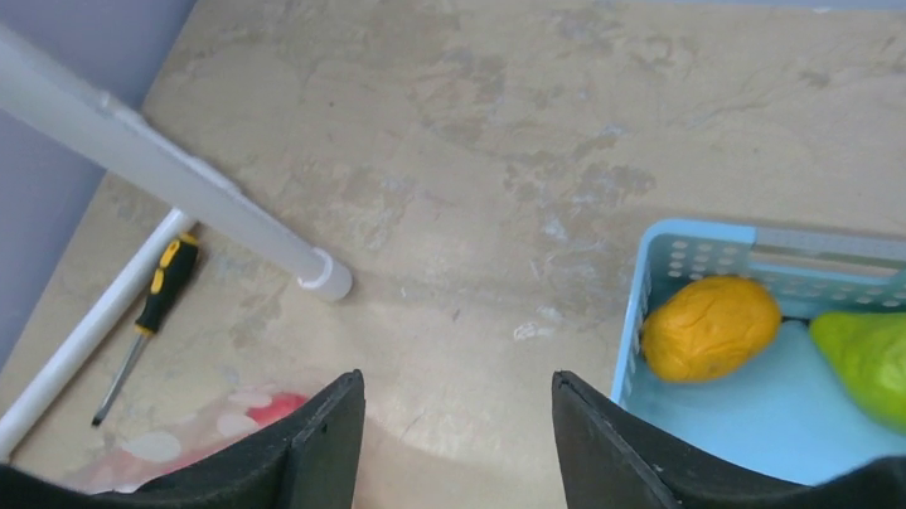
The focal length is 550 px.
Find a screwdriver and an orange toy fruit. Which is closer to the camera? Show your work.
Screwdriver: pixel (174, 268), depth: about 52.7 cm
Orange toy fruit: pixel (712, 326), depth: about 34.2 cm
Comparison: 34.2 < 52.7
Answer: orange toy fruit
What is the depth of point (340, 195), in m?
0.528
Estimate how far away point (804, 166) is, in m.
0.414
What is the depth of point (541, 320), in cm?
43.4
